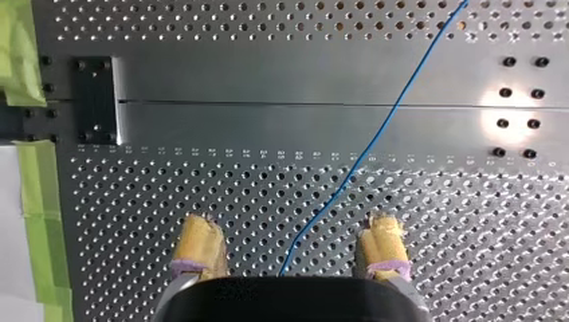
Need depth of point <502, 270> from the camera.
Options: 24.5 centimetres | 44.1 centimetres
=> 44.1 centimetres
the depth at the smooth strip at pixel <269, 87>?
Options: 43.5 centimetres | 72.4 centimetres
=> 43.5 centimetres
Tell me which of point <506, 28> and the table at pixel <168, 181> sits nearer to the lens.
Options: point <506, 28> | the table at pixel <168, 181>
=> point <506, 28>
In the actual world, the table at pixel <168, 181> is how far from the smooth strip at pixel <269, 87>?
Options: 10.3 centimetres | 16.1 centimetres
=> 16.1 centimetres
Say the depth of the black plate at pixel <97, 101>.
Options: 45.9 centimetres | 85.3 centimetres
=> 45.9 centimetres
